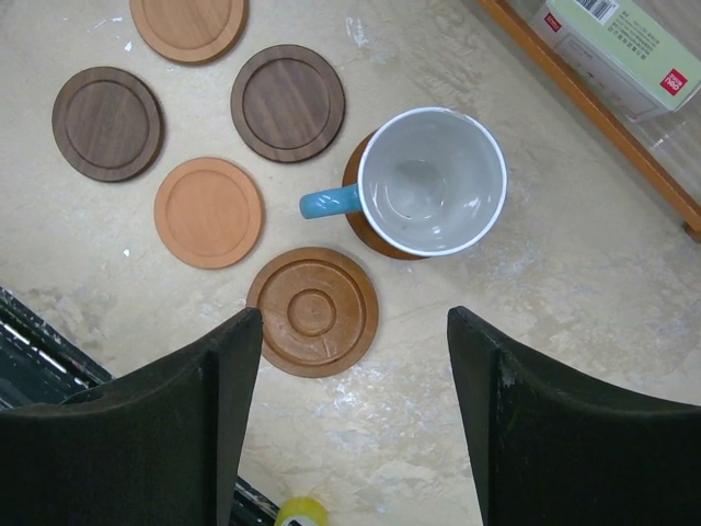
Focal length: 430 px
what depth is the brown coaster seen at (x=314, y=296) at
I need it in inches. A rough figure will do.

14 in from the camera.

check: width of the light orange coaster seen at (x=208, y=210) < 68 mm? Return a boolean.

false

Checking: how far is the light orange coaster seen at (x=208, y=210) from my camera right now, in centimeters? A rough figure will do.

I'd say 35 cm.

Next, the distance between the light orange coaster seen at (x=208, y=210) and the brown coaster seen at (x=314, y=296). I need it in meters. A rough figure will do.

About 0.11 m, straight-line.

